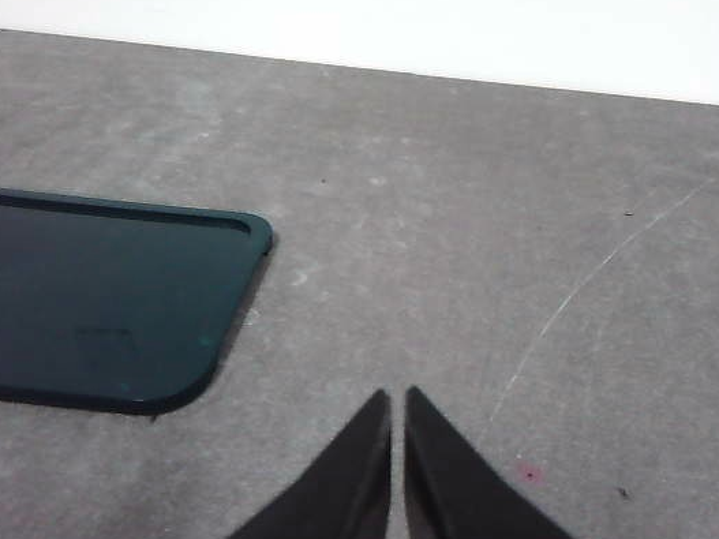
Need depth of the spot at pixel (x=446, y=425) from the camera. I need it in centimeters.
I'd say 10.4 centimeters.
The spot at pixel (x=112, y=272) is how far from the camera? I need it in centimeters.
Estimated at 34.5 centimeters.
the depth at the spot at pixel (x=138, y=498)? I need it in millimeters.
Roughly 234 millimeters from the viewpoint.
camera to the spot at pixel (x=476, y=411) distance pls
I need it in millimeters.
276 millimeters.
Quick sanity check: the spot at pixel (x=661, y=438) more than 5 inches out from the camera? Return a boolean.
true
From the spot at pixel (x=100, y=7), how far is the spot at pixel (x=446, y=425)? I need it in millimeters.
Looks like 735 millimeters.
